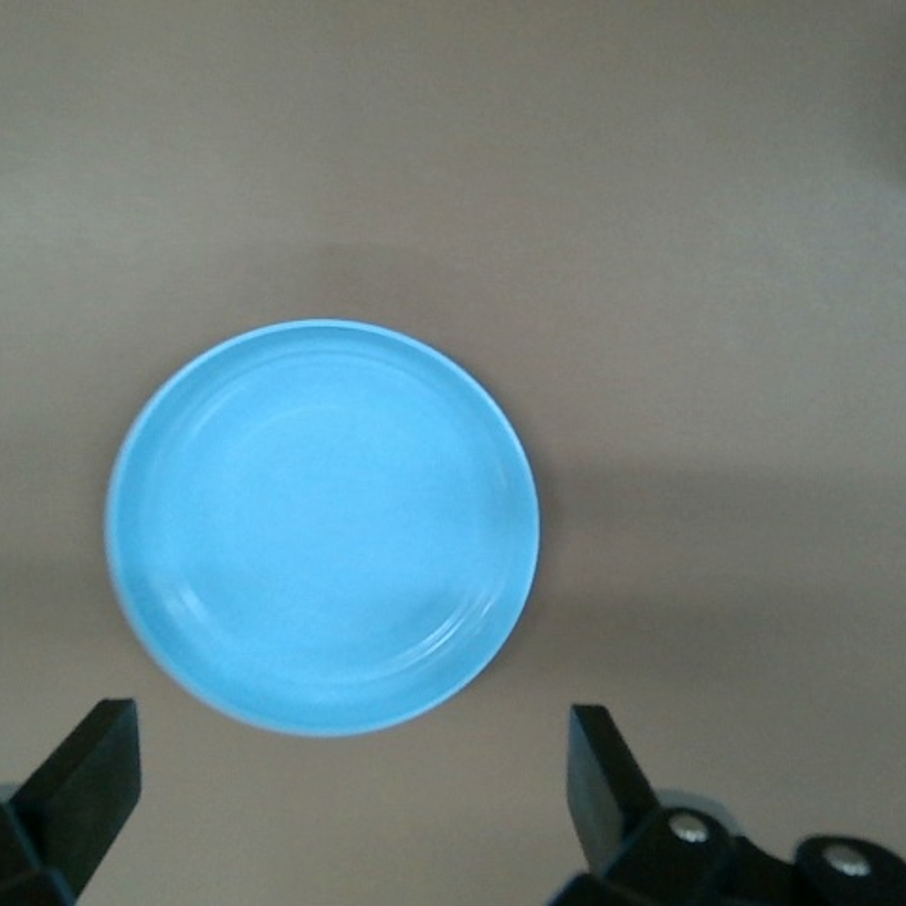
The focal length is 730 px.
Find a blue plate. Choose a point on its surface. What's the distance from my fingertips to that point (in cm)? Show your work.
Where the fingertips would meet: at (360, 721), depth ≈ 16.4 cm
Blue plate: at (323, 527), depth ≈ 35.6 cm
Forward = object depth − fingertip depth = 35.6 − 16.4 = 19.2 cm
Right of the fingertips ≈ -3.1 cm
Down from the fingertips ≈ -2.5 cm
Straight-line distance = √(forward² + right² + down²) = √(19.2² + (-3.1)² + (-2.5)²) = 19.6 cm
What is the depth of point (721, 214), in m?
0.34
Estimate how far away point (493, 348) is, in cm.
34.9
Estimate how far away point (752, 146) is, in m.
0.34
